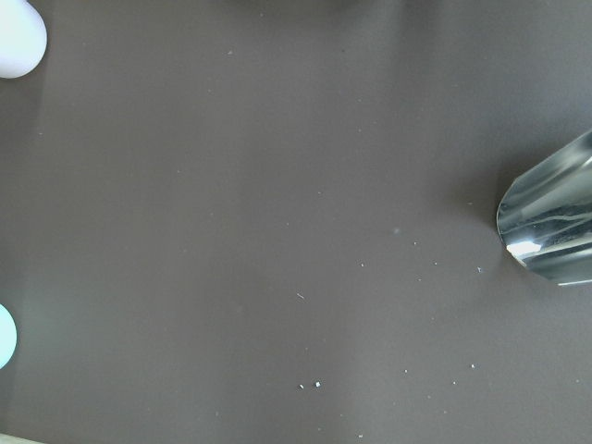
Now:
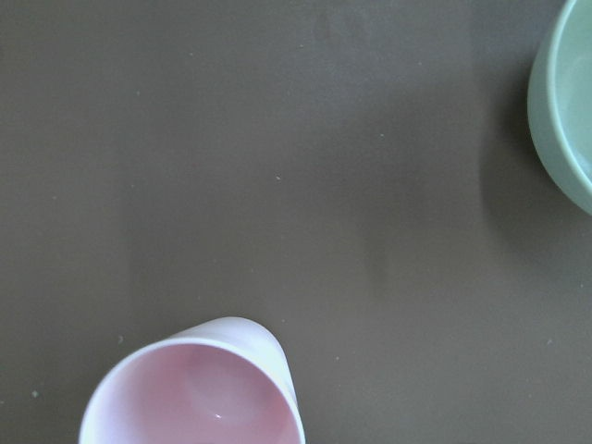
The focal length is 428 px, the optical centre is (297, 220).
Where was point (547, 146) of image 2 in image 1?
out of view
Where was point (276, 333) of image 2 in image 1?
[47, 21]
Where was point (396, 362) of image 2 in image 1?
[121, 52]
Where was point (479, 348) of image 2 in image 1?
[179, 50]
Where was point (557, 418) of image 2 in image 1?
[224, 109]
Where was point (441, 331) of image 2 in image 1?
[155, 34]
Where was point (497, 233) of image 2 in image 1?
out of view
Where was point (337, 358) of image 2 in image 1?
[83, 44]
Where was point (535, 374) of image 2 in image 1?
[214, 74]
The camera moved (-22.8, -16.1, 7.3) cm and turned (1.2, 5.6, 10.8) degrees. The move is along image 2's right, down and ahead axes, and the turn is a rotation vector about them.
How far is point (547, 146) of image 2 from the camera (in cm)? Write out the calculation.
In image 1: out of view, so can't triangulate
Depth ≈ 18.1 cm
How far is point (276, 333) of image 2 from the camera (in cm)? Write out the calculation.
In image 1: (47, 21)
Lens distortion: small
With the camera's turn undone = (47, 21) rotated by (-1.2, -5.6, -10.8) degrees = (-45, 76)
Shift in x = -45 - 276 = -321 px
Pixels from centre = -45 - 297 = -342 px
Depth = (focal length * move right - pixels from centre * move ahead) / shift = (428 * (-22.8) - (-342) * 7.3) / (-321) = (-9758.4 - (-2496.6)) / (-321) = -7261.8 / (-321) = 22.6 cm
